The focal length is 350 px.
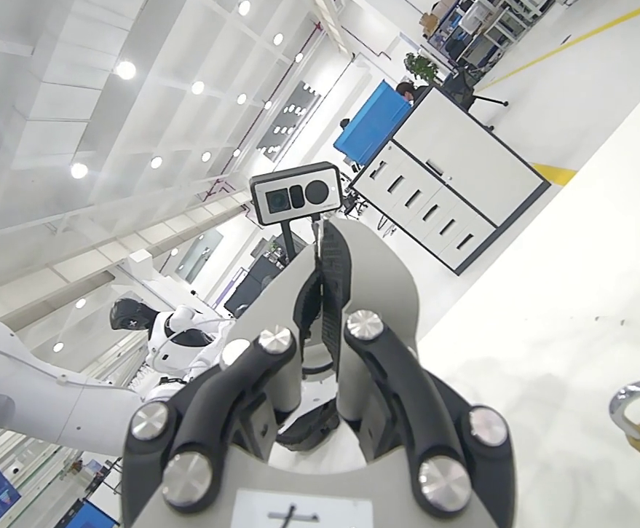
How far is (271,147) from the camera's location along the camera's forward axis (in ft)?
21.094

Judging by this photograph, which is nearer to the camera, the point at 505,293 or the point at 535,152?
the point at 505,293

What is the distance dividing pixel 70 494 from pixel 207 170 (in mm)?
5455

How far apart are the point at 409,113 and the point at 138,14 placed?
3208 millimetres

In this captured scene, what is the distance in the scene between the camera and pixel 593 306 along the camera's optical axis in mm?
294

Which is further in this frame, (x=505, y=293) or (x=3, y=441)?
(x=3, y=441)

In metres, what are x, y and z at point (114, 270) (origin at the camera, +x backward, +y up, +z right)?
(-5.285, -0.106, -3.234)

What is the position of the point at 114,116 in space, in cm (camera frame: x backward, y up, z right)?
(-383.2, 176.4, -243.1)

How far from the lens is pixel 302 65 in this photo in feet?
19.854

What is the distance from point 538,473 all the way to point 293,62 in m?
7.014

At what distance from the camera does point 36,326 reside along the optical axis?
14.556 ft

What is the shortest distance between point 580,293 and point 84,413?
1.979 ft

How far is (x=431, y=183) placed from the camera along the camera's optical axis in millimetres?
2032

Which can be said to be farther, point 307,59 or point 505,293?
point 307,59

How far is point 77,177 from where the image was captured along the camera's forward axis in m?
3.990

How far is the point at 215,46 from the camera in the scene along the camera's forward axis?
447.9 centimetres

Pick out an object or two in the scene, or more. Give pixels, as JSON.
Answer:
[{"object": "key", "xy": [314, 240]}]

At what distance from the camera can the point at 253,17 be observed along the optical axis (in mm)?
4757
